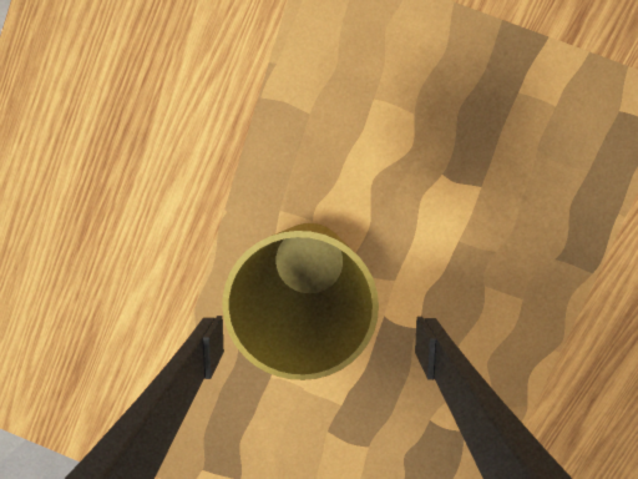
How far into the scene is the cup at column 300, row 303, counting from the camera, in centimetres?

28.9 centimetres or so.

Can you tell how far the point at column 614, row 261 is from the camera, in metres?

I'd estimate 0.301 metres.

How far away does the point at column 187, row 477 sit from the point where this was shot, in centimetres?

Roughly 34.0 centimetres.

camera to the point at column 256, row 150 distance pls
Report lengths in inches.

About 11.5 inches from the camera.

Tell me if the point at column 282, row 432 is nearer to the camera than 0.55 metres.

Yep

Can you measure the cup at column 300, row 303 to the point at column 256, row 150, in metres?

Estimated: 0.107 metres.

